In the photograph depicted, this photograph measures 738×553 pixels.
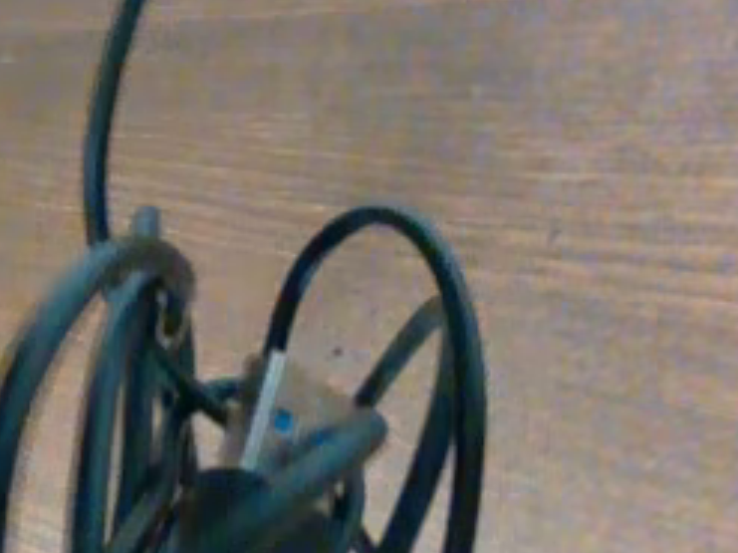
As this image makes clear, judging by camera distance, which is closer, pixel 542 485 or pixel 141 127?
pixel 542 485

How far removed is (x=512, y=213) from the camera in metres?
0.354

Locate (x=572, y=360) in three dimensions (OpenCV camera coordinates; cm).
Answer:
(6.3, 2.8, 33.1)

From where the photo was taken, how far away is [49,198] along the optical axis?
49.7 cm

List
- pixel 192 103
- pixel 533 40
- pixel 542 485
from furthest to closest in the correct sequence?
pixel 192 103 → pixel 533 40 → pixel 542 485

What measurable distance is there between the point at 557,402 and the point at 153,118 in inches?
9.58

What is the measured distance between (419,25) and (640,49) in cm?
8.8

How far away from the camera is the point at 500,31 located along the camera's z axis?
0.374 m

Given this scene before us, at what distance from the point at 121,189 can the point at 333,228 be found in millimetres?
136

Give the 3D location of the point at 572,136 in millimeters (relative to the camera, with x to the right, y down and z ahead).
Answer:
(65, -46, 349)

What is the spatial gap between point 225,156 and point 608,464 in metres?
0.213

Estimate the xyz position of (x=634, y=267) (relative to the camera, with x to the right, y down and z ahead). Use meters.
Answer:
(0.081, -0.002, 0.327)

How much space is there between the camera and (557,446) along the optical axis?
12.83 inches

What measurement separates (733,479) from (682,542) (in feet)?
0.075

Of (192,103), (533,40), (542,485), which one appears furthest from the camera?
(192,103)

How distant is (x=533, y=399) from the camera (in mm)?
334

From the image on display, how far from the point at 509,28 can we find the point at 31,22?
0.302 meters

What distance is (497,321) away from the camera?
0.347 metres

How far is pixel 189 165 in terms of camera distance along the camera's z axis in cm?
44.6

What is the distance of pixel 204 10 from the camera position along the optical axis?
0.465 m

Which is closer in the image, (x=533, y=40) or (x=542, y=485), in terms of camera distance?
(x=542, y=485)

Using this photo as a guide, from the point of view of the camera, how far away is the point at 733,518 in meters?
0.295
